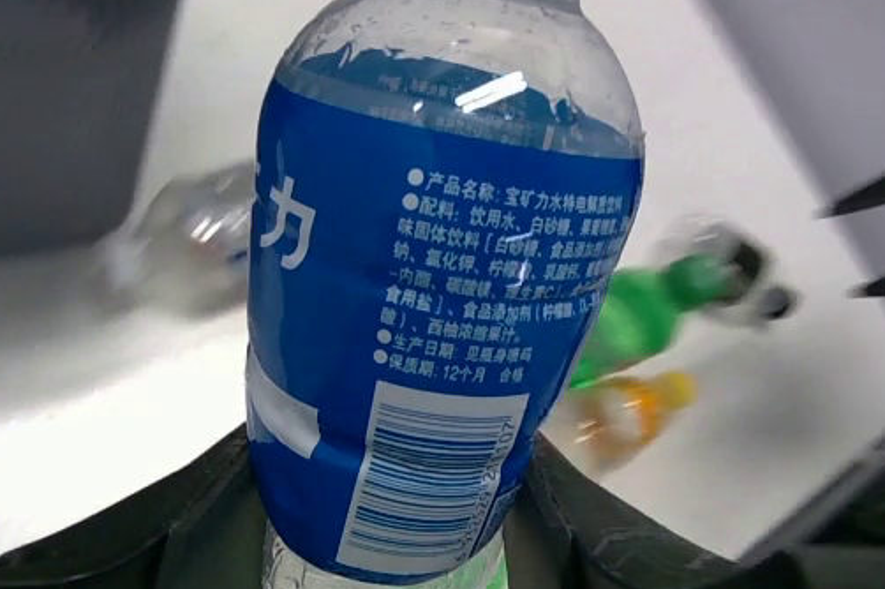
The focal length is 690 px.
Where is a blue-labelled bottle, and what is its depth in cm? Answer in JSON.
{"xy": [452, 129], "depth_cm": 7.7}
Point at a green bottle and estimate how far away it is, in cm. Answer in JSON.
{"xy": [644, 309], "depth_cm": 44.5}
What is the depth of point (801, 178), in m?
0.742
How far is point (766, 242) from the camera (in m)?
0.683
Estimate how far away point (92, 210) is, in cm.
39.2
